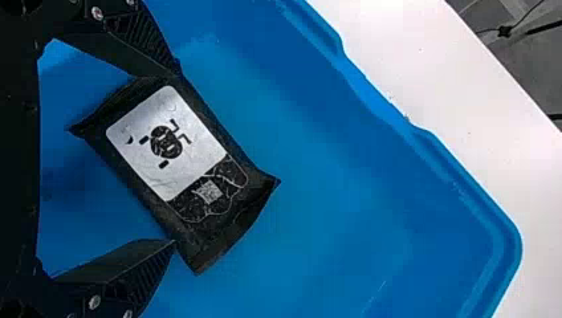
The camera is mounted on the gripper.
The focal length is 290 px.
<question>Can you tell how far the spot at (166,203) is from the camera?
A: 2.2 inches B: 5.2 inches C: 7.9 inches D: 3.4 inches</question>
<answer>C</answer>
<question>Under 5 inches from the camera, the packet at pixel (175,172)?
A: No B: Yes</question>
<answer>A</answer>
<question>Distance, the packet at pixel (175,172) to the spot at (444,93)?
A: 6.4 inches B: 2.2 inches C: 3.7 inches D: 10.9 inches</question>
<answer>D</answer>
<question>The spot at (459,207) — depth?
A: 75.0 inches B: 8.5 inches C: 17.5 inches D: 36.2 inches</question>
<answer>B</answer>
